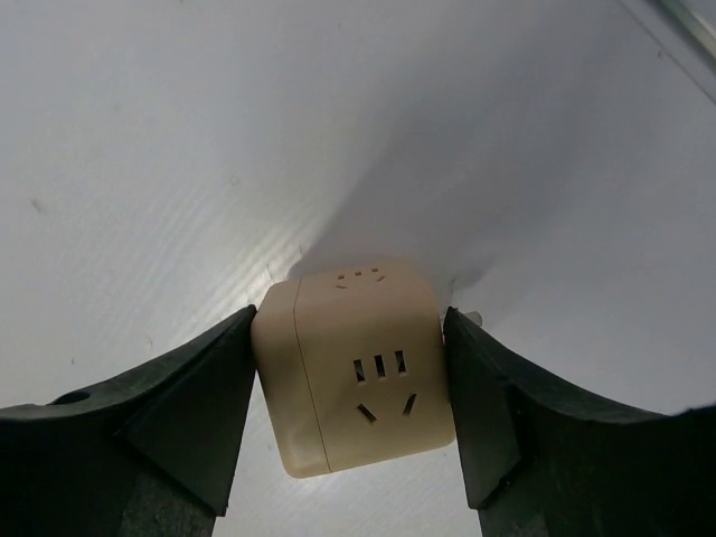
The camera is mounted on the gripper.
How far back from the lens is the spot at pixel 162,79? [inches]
Roughly 6.7 inches.
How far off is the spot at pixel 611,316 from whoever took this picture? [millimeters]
Roughly 182 millimeters.
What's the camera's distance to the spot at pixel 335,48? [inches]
Roughly 6.4 inches.
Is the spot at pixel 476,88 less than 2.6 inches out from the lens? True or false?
False.
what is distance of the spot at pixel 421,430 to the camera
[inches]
Roughly 5.2 inches.
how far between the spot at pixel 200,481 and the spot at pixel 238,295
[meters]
Roughly 0.097 meters.
